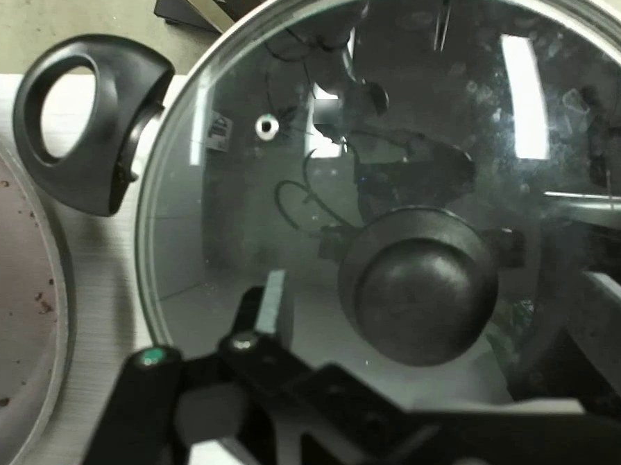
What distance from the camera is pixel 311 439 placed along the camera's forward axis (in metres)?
0.092

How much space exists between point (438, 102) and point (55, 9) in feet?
5.004

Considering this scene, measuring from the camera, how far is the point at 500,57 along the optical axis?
0.193 metres

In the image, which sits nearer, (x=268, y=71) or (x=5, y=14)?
(x=268, y=71)

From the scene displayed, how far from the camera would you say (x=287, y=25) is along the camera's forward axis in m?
0.205

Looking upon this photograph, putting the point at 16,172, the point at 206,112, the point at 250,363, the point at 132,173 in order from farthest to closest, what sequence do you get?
the point at 16,172
the point at 132,173
the point at 206,112
the point at 250,363

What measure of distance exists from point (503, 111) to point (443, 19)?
0.139ft

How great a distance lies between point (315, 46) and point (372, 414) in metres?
0.159

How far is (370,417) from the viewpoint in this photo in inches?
3.37

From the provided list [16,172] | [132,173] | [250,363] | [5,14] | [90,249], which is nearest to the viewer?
[250,363]

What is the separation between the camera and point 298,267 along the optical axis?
215 mm

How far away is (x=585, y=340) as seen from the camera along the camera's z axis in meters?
0.148

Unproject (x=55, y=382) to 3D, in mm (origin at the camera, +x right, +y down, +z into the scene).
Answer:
(-153, 91, 314)

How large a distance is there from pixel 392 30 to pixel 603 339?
134 mm

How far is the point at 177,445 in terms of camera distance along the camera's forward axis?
0.094 metres

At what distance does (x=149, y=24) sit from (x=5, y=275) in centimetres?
118.4

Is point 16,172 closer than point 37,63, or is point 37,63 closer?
point 37,63

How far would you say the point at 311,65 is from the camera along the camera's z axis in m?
0.206

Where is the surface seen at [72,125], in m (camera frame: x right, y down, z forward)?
(-0.163, -0.074, 0.357)

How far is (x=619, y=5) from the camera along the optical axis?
1.236 meters

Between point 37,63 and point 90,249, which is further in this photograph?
point 90,249

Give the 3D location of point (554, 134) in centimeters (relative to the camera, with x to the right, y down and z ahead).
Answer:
(9.5, -3.8, 19.3)
